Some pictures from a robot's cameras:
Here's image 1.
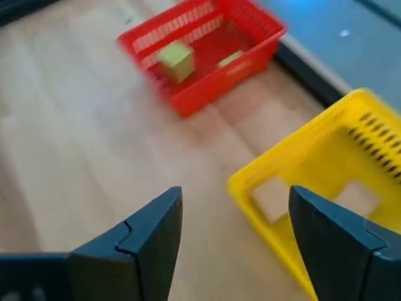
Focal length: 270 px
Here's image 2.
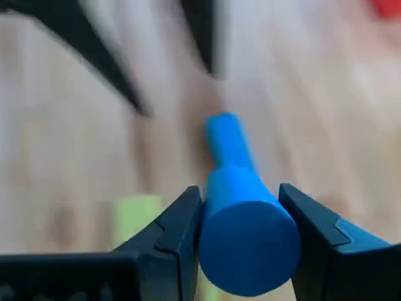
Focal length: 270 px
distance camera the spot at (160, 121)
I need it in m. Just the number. 0.240
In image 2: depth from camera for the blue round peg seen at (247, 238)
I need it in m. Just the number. 0.076
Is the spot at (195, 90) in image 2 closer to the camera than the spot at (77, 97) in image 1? yes
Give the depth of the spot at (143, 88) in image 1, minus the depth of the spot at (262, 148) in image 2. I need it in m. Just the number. 0.096
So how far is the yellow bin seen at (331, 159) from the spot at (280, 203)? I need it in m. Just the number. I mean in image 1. 0.083
